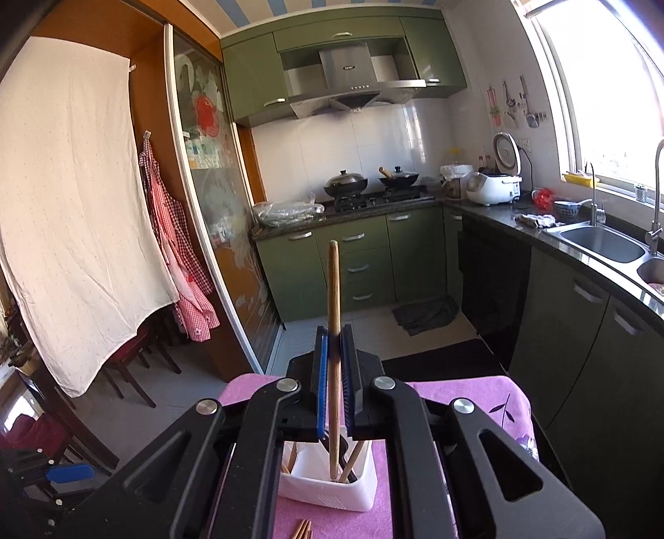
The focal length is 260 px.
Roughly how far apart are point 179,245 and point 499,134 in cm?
181.2

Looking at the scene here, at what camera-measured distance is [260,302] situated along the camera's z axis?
1.671m

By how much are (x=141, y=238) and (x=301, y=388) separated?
4.176 ft

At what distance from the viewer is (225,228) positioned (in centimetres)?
133.4

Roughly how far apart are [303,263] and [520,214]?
1.341m

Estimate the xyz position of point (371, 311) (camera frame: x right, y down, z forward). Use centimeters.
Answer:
(31.5, 28.9, 191.0)

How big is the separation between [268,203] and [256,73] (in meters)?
1.004

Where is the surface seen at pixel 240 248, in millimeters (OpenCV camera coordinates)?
(-541, -153, 1477)

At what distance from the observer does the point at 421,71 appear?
1.314 meters

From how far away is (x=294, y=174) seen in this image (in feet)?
6.562

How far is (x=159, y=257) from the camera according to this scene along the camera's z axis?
99.5 centimetres

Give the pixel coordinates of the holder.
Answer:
(332, 494)

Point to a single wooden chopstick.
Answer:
[333,290]

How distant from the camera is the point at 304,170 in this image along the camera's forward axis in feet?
6.520

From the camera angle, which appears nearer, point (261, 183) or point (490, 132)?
point (490, 132)

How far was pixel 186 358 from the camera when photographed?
1802 mm

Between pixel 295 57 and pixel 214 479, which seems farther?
pixel 295 57

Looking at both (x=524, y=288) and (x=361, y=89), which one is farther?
(x=361, y=89)

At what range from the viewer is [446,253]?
1653 mm
